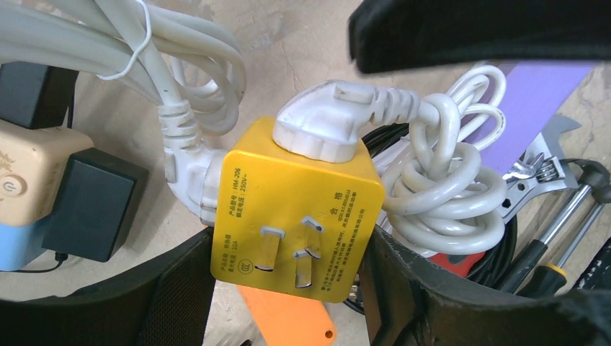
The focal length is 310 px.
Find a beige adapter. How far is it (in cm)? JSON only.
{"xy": [37, 151], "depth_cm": 18.2}
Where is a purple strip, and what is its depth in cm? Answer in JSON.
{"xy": [542, 82], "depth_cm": 23.7}
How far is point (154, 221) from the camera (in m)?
0.26
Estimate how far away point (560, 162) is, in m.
0.27
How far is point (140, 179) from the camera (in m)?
0.23
